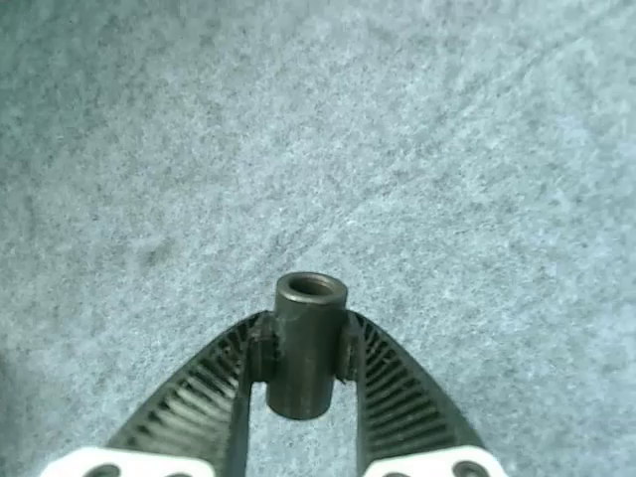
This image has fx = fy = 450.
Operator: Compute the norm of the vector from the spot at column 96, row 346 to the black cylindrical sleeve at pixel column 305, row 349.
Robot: approx. 127 mm
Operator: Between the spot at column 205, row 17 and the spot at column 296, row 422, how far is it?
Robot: approx. 172 mm
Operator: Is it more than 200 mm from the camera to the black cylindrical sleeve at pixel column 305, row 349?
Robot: no
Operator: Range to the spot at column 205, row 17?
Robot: approx. 195 mm
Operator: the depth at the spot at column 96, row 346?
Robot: approx. 190 mm
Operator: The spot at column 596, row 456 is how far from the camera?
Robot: approx. 145 mm
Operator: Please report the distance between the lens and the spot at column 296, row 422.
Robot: approx. 168 mm
